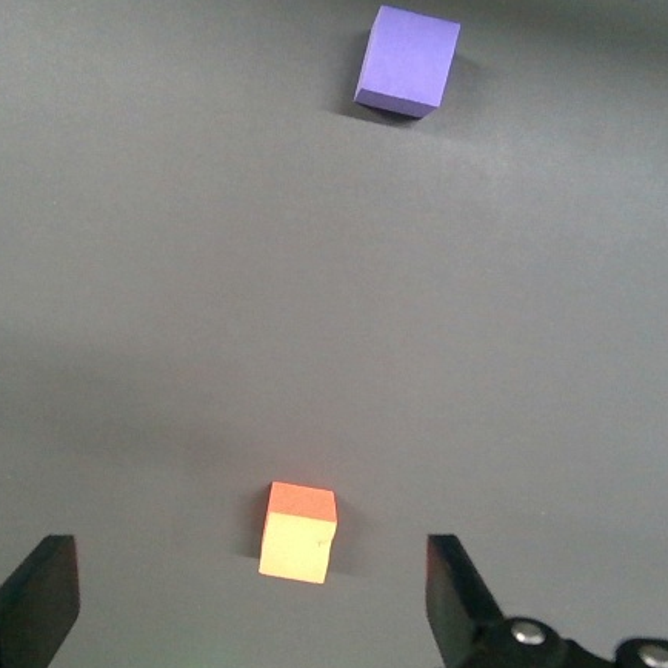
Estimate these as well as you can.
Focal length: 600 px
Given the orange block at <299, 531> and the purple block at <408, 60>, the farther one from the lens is the orange block.
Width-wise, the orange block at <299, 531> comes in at sixty-one millimetres.
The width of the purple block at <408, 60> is sixty-four millimetres.
